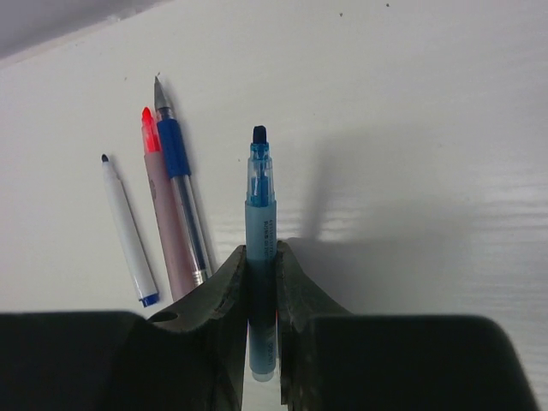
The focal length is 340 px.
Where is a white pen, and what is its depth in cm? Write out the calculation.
Pixel: (138, 265)
Edge pixels: (102, 155), (151, 304)
Apparent size = sqrt((151 - 102)**2 + (304 - 155)**2) = 157 px
True size ~ 8.7 cm
Depth = focal length * true size / apparent size = 340 * 8.7 / 157 = 18.8 cm
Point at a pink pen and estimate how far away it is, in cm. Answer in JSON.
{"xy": [175, 252], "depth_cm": 16.6}
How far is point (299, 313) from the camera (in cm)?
7.4
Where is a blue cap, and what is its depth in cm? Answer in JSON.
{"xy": [152, 299], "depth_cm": 17.5}
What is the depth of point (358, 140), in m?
0.136
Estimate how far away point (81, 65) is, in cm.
19.9
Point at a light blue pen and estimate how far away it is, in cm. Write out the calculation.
Pixel: (261, 201)
Edge pixels: (247, 253), (275, 253)
Apparent size = 275 - 247 = 28 px
True size ~ 1.0 cm
Depth = focal length * true size / apparent size = 340 * 1.0 / 28 = 12.1 cm
